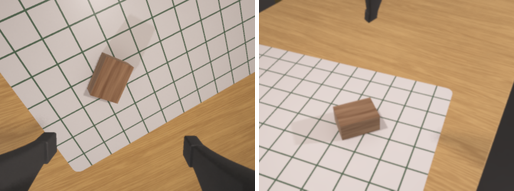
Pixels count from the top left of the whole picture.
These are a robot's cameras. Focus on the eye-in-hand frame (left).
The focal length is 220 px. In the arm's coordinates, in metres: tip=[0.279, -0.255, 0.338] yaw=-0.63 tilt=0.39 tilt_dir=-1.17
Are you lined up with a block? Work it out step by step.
Block: pixel (109, 78)
Where the gripper would land: (72, 50)
Error right in the image ≈ 0.060 m
Error up in the image ≈ -0.047 m
Image right, in the arm's axes = (cos(yaw), sin(yaw)) = (cos(-0.63), sin(-0.63)) = (0.808, -0.589)
Image up, in the arm's axes = (-sin(yaw), cos(yaw)) = (0.589, 0.808)
Move = error right × image right + error up × image up = 0.060 × (0.808, -0.589) + (-0.047) × (0.589, 0.808) = (0.021, -0.073) m
New position = tip + move = (0.279, -0.255) + (0.021, -0.073) = (0.300, -0.328) m
Distance to move = √(0.021² + (-0.073)²) = 0.076 m
Lined up (within 0.02 m)? 0.076 ≥ 0.02, so no
